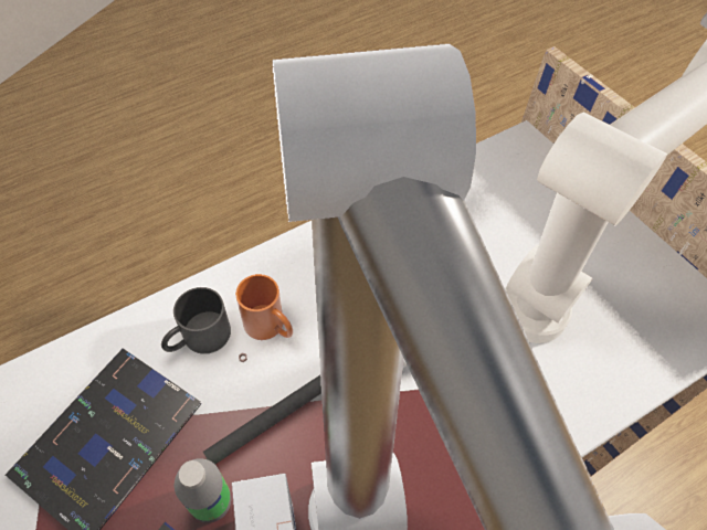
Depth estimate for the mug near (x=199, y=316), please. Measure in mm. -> About 978 mm
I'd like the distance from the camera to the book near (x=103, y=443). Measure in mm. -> About 849 mm
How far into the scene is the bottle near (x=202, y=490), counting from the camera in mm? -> About 722 mm
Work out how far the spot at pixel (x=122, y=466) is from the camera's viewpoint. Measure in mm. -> About 832 mm
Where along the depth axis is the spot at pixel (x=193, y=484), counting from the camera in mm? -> About 703 mm
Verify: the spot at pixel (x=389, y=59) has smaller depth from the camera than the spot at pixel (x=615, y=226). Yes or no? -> Yes
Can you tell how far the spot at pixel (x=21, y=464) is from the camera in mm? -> About 827 mm
